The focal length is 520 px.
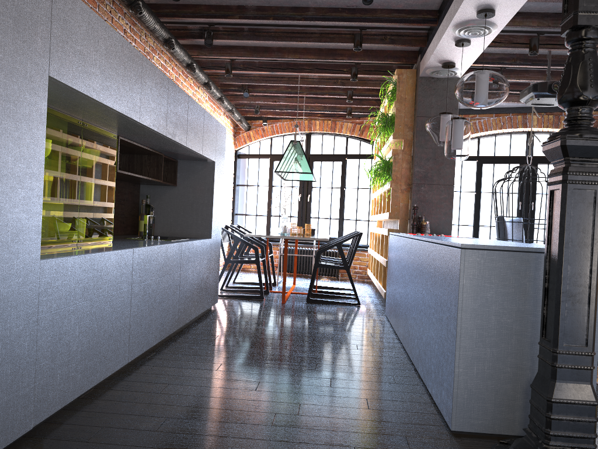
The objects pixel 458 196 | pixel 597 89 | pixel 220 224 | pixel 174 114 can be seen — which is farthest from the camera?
pixel 458 196

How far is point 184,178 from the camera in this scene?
4.85m

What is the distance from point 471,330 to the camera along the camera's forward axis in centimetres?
228

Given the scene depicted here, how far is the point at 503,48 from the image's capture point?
4832 mm

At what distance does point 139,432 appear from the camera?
6.99 feet

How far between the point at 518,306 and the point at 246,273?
6519mm

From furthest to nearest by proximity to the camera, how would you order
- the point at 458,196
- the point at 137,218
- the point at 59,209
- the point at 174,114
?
the point at 458,196, the point at 137,218, the point at 174,114, the point at 59,209

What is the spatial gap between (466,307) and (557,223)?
1.79ft

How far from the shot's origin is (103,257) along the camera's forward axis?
257 centimetres

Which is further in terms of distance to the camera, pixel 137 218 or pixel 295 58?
pixel 295 58

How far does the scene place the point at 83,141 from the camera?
2998 mm

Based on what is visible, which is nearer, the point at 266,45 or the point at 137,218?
the point at 137,218

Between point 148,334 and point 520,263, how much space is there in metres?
2.23

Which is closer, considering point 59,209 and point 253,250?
point 59,209

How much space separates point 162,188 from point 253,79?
2337 millimetres

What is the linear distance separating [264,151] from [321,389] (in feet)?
143

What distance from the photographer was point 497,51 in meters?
5.25

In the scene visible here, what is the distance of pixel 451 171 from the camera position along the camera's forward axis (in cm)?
518

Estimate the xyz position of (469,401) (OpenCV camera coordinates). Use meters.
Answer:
(0.75, 0.77, 2.28)

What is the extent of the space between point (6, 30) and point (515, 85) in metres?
5.91

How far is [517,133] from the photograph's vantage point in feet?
25.5

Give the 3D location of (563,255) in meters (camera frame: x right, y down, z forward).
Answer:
(0.99, 0.10, 1.93)

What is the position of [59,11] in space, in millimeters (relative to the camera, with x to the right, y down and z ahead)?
(-953, -862, 2065)
